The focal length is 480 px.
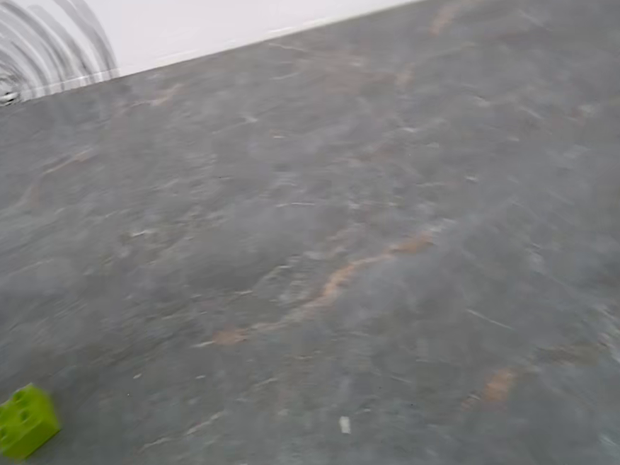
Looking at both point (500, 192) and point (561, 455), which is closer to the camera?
point (561, 455)

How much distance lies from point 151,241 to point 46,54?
29.6 cm

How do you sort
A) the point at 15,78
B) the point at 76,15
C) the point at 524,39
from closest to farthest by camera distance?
the point at 524,39 < the point at 76,15 < the point at 15,78

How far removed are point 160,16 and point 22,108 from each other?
204mm

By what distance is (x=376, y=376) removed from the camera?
0.916 feet

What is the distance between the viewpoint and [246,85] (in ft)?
1.554

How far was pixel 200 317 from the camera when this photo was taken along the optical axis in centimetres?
32.6

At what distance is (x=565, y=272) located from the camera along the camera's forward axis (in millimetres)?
296

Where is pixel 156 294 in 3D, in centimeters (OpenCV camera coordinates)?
(-11.6, 4.4, 34.6)

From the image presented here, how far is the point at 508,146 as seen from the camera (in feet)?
1.186

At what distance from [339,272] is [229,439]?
0.407ft

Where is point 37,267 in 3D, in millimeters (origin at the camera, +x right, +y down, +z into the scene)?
(-236, 29, 388)

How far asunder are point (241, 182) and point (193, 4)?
210mm

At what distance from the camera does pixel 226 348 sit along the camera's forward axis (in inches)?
12.12

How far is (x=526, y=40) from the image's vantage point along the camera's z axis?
42.4 centimetres

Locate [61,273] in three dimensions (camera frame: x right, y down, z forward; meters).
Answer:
(-0.209, 0.033, 0.378)

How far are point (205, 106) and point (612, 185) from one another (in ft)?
1.115

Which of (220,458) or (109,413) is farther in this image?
(109,413)

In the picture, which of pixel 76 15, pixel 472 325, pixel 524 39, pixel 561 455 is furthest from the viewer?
pixel 76 15

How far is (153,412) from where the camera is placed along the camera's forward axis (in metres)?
0.291

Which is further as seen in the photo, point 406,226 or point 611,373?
point 406,226

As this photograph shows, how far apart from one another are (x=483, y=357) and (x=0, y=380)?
1.101 feet

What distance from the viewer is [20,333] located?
1.147 ft
